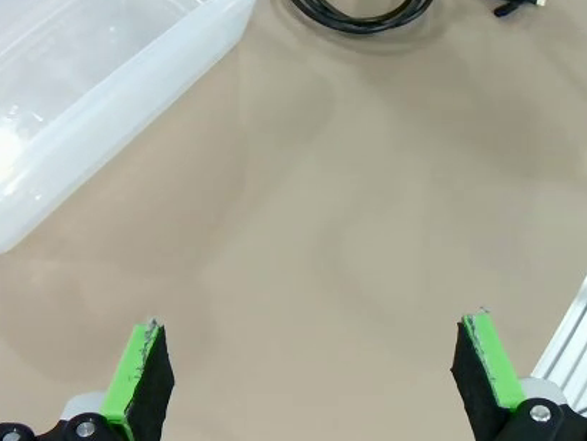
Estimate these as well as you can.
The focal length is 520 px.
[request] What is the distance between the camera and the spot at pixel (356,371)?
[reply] 36.7 cm from the camera.
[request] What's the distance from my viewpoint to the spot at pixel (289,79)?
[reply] Depth: 44.4 cm.
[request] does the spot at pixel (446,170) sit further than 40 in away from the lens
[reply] nope
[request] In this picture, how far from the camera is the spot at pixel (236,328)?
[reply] Maybe 36.2 cm.
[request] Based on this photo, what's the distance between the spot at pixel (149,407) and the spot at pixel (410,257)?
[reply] It's about 31.9 cm.
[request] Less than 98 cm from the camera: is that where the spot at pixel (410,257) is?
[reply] yep
